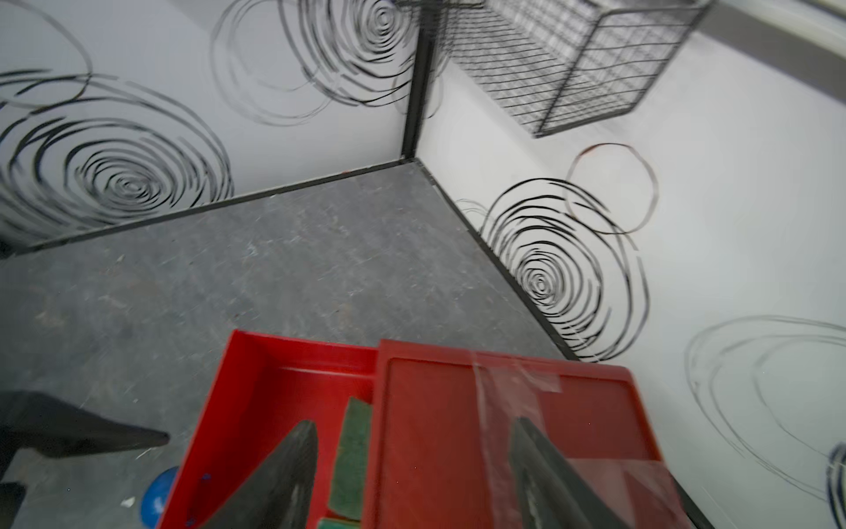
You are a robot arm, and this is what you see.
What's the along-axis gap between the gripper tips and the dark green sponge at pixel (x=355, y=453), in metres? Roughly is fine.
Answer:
Looks like 0.07 m.
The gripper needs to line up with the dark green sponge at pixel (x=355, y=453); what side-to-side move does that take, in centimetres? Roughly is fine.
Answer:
I'd say 4 cm left.
